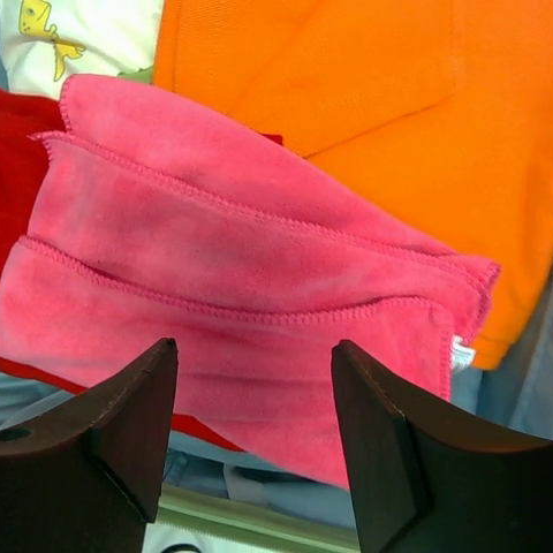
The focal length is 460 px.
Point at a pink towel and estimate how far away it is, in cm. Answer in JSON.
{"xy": [233, 300], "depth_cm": 23.1}
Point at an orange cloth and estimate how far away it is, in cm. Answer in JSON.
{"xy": [381, 104], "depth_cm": 24.3}
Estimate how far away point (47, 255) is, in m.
0.250
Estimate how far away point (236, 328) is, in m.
0.234
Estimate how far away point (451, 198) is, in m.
0.261
